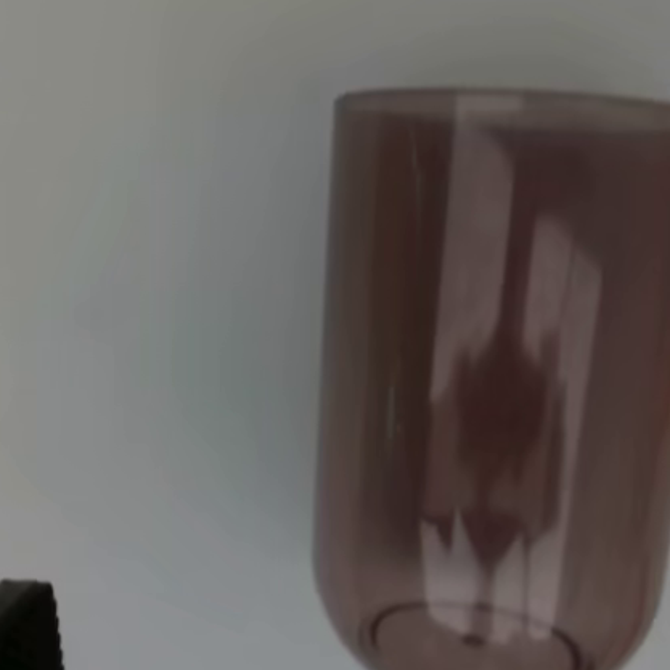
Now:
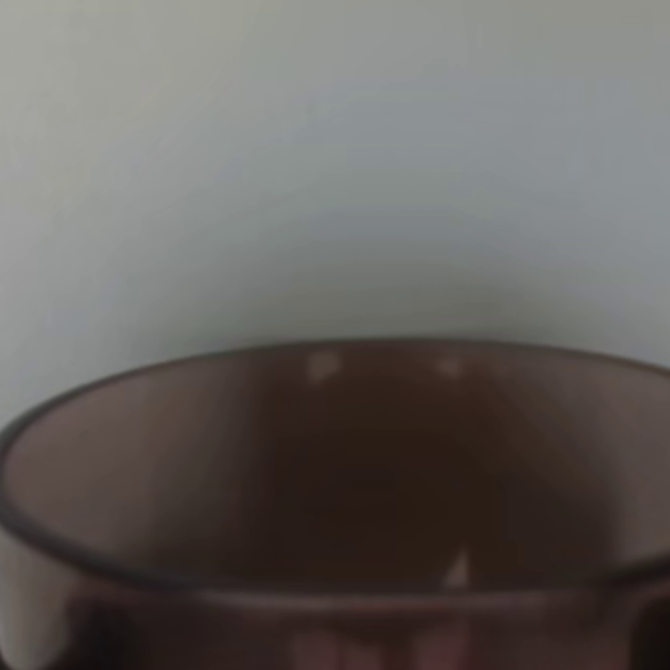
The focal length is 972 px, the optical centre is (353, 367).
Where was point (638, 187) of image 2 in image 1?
[616, 47]
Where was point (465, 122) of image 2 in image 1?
[509, 3]
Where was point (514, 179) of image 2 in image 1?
[539, 39]
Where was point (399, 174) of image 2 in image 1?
[468, 34]
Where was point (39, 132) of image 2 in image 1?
[258, 2]
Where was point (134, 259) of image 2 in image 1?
[307, 81]
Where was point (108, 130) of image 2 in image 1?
[298, 2]
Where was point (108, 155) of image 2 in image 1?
[297, 16]
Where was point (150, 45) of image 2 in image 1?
out of view
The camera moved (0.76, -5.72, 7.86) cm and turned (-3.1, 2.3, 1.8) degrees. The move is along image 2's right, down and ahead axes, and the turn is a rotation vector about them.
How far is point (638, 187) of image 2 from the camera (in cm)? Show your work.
Same point in image 1: (616, 47)
Lens distortion: small
Without the rotation = (616, 47) rotated by (3.1, -2.3, -1.8) degrees = (568, -17)
Disparity in y = -17 - 187 = -204 px
Pixels from centre = -17 - 367 = -384 px
Depth = (focal length * move down - pixels from centre * move ahead) / disparity = (972 * (-5.72) - (-384) * 7.86) / (-204) = (-5559.84 - (-3018.24)) / (-204) = -2541.6 / (-204) = 12.5 cm
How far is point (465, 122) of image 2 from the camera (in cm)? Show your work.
Same point in image 1: (509, 3)
Lens distortion: small
Without the rotation = (509, 3) rotated by (3.1, -2.3, -1.8) degrees = (460, -60)
Disparity in y = -60 - 122 = -182 px
Pixels from centre = -60 - 367 = -427 px
Depth = (focal length * move down - pixels from centre * move ahead) / disparity = (972 * (-5.72) - (-427) * 7.86) / (-182) = (-5559.84 - (-3356.22)) / (-182) = -2203.62 / (-182) = 12.1 cm
